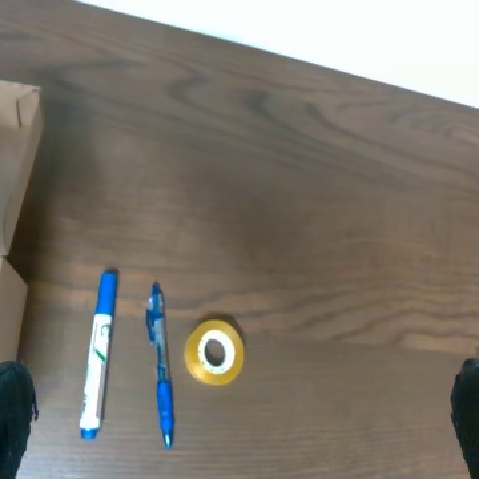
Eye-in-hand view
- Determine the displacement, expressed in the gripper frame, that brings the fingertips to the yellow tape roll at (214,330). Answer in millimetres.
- Left 25 mm / down 175 mm / forward 259 mm.
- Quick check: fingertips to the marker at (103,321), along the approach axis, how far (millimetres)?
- 244 mm.
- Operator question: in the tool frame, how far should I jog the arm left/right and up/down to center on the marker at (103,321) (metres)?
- Left 0.123 m / down 0.155 m.
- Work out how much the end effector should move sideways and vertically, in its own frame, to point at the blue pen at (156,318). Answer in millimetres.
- Left 80 mm / down 166 mm.
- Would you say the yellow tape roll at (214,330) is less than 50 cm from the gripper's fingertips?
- Yes.
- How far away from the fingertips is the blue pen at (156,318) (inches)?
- 12.7 in.
